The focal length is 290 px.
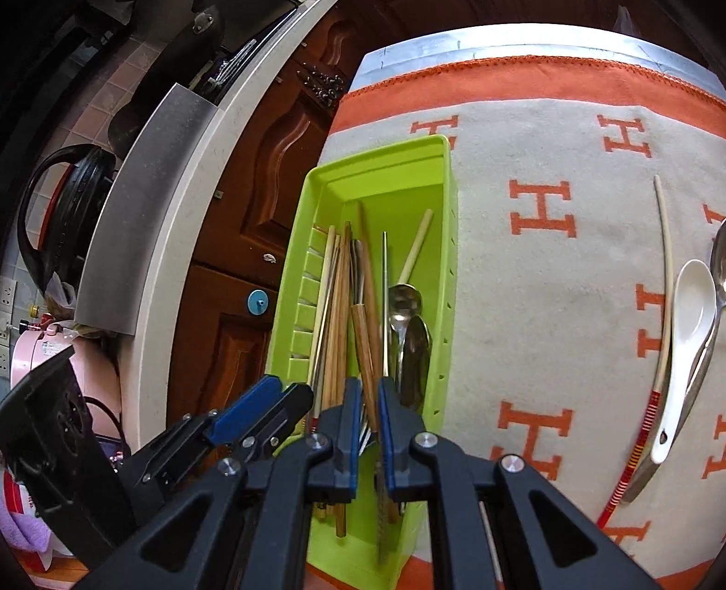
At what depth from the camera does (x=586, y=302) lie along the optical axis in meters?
0.129

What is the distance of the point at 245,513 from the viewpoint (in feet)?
0.188

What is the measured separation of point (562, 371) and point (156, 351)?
36.2cm

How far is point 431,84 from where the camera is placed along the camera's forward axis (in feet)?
0.765

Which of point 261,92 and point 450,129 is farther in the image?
point 261,92

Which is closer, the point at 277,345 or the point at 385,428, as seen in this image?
the point at 385,428

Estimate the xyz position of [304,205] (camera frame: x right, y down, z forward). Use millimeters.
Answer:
(-46, -70, 209)

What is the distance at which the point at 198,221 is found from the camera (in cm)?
28.1

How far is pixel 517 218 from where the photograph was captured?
0.163 m

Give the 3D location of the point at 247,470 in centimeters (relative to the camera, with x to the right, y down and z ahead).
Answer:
(-3.4, 5.0, 6.5)

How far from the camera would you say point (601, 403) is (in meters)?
0.109

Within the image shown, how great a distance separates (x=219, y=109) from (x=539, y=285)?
1.486ft

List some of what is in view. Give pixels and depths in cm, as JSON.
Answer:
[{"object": "table", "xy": [573, 316], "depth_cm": 13.2}]

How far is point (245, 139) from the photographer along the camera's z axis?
0.335m

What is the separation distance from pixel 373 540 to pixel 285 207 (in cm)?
43.8

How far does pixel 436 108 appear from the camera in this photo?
22.1 centimetres

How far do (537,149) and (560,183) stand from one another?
35 millimetres

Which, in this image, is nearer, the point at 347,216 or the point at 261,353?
the point at 347,216
